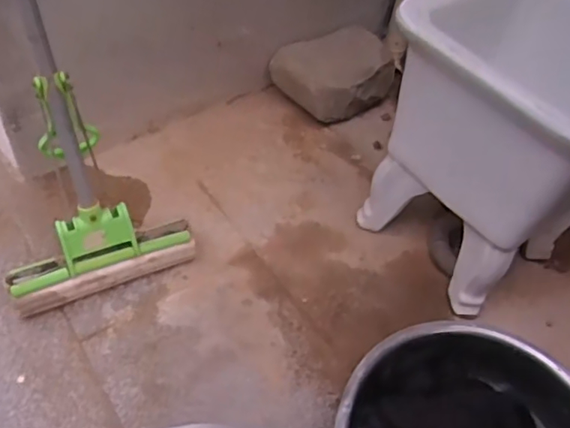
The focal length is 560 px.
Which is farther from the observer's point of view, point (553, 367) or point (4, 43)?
point (4, 43)

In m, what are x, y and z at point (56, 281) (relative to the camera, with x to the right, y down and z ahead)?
(-0.327, 0.096, 0.805)

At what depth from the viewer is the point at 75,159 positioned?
0.74 metres

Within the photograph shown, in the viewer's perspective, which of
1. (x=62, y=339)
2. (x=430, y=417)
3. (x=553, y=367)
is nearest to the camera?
(x=430, y=417)

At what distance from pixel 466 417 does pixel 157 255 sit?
48.4 cm

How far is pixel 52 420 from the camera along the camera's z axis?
2.390 ft

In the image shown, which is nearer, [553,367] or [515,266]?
[553,367]

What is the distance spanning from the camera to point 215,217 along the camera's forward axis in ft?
3.15

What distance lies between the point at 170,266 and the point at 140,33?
1.253 ft

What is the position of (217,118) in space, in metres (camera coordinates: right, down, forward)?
(-0.135, -0.190, 1.121)

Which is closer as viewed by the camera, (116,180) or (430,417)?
(430,417)

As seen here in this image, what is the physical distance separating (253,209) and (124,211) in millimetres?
245

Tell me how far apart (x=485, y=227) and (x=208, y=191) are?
474 mm

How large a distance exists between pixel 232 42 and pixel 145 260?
17.47 inches

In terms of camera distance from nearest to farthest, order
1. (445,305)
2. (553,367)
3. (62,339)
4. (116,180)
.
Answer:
(553,367) → (62,339) → (445,305) → (116,180)

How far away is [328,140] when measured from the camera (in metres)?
1.11

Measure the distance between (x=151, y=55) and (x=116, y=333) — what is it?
0.47 m

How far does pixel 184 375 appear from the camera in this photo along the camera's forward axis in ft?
2.58

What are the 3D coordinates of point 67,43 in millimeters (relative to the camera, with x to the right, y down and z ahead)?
(-330, -258, 852)

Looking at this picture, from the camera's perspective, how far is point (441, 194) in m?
0.80

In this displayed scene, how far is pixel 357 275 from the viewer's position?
0.91 metres

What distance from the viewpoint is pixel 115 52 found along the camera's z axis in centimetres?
91.4

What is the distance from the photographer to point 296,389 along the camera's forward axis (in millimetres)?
785
